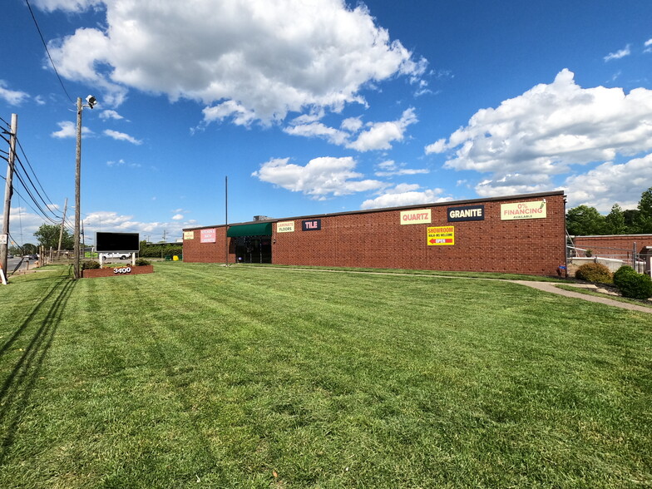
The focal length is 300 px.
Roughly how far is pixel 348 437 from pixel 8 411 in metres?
3.64

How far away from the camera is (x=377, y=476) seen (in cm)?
232

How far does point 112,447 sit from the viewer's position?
2.66 m

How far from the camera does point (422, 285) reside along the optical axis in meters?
12.9

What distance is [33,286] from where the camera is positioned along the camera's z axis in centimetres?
1357

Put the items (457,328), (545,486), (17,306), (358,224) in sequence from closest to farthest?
(545,486) < (457,328) < (17,306) < (358,224)

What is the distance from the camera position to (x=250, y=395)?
140 inches

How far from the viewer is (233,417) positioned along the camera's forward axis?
10.1 ft

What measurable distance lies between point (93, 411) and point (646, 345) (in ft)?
27.6

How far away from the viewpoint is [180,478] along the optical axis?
232 centimetres

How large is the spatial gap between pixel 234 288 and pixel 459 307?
820cm

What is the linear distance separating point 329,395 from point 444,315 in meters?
4.88

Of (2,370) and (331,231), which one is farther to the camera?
(331,231)

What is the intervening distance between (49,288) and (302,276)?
1135 cm

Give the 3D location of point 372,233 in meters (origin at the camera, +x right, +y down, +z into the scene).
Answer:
(3.70, -0.88, 23.69)

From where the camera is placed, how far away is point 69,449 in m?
2.64

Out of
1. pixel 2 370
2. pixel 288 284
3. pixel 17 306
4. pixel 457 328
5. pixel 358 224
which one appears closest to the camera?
pixel 2 370

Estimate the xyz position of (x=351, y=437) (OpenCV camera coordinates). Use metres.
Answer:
(0.23, 1.78, 2.78)

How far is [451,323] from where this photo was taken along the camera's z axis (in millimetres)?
6754

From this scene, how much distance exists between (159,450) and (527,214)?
65.8 ft

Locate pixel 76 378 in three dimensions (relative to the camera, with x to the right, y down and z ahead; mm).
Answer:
(-3349, 1800, 4035)

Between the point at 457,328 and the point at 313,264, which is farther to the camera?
the point at 313,264
